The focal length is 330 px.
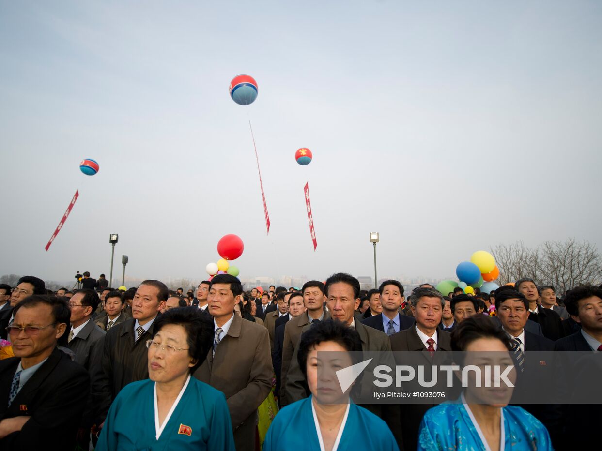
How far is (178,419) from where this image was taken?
208cm

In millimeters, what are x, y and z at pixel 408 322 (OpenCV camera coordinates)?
(1733, 1575, 5394)

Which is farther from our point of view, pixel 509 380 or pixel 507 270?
pixel 507 270

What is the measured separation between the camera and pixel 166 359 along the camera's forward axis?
2.14 metres

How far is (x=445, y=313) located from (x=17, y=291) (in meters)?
6.69

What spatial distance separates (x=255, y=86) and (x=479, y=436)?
31.4 feet

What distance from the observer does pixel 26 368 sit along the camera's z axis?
234 centimetres

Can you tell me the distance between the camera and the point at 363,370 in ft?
9.51

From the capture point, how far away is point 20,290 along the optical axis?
474 cm

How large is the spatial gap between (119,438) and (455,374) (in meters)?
2.53

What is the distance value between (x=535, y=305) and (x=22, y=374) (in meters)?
7.11

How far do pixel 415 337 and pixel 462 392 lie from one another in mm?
1428

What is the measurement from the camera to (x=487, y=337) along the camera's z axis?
6.55 ft

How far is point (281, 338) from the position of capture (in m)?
4.89

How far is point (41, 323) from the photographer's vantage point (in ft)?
7.93

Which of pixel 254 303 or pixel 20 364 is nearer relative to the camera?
pixel 20 364

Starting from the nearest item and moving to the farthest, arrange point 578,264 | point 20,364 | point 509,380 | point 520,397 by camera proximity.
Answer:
1. point 509,380
2. point 20,364
3. point 520,397
4. point 578,264

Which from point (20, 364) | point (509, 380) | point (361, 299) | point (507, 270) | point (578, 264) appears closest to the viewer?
point (509, 380)

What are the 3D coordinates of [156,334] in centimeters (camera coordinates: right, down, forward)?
(-103, 77, 231)

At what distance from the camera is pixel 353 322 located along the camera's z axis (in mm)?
3780

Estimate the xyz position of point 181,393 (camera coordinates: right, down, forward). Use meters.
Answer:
(-0.80, 1.14, 2.20)

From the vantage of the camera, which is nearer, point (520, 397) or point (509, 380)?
point (509, 380)

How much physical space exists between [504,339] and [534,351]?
195 cm
